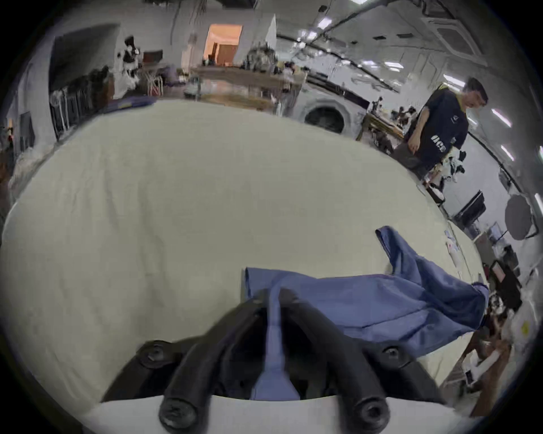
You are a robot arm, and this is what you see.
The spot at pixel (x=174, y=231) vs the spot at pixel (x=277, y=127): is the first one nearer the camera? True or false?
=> True
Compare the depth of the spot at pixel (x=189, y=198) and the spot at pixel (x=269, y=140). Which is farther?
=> spot at pixel (x=269, y=140)
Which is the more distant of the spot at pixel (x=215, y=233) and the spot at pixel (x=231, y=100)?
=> spot at pixel (x=231, y=100)
